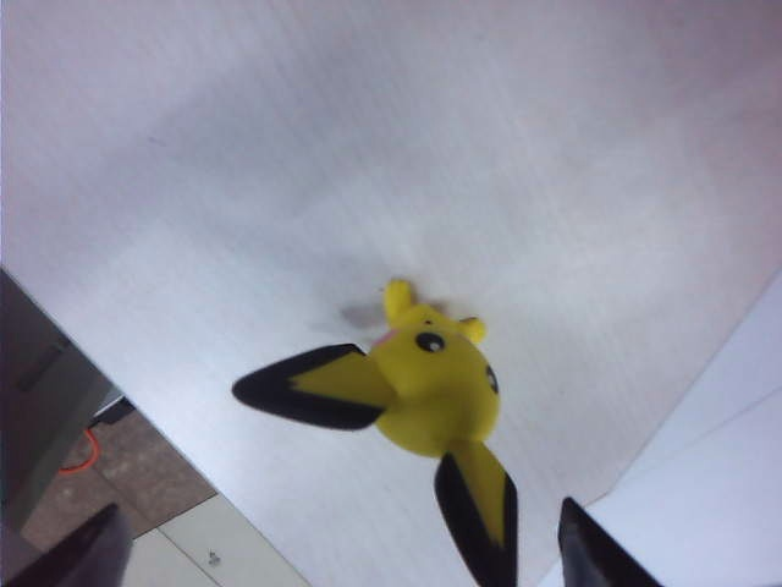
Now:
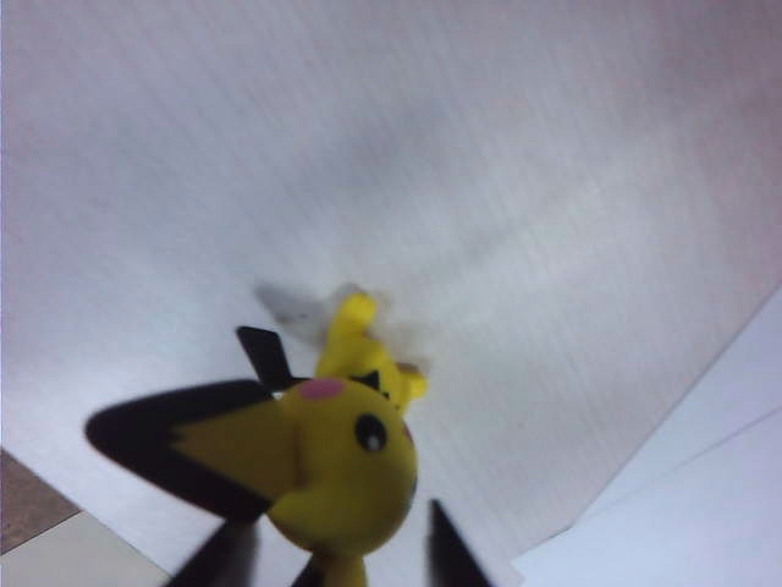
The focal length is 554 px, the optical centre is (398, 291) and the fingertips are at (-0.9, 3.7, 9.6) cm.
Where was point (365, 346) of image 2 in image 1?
[418, 312]
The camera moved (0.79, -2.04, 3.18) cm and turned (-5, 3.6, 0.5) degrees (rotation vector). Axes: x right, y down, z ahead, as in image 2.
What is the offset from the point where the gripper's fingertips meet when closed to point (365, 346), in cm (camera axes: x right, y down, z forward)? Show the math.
Match in image 1: (418, 312)
Lens distortion: small
With the camera's turn undone = (418, 312) rotated by (5, -3.6, -0.5) degrees = (383, 264)
Disparity in y = 264 - 346 = -82 px
Pixels from centre = 264 - 291 = -27 px
Depth = (focal length × move down - pixels from centre × move ahead) / disparity = (554 × (-2.04) - (-27) × 3.18) / (-82) = (-1130.16 - (-85.86)) / (-82) = -1044.3 / (-82) = 12.7 cm
Right of the camera = (x - centre x) × depth / focal length = (365 - 398) × 12.7 / 554 = -0.8 cm
Down from the camera = (y - centre y) × depth / focal length = (346 - 291) × 12.7 / 554 = 1.3 cm
Offset = (right, down, depth) - fingertips = (-0.8, 1.3, 12.7) - (-0.9, 3.7, 9.6) = (0.1, -2.4, 3.1) cm
Is that point where the fingertips would close? no
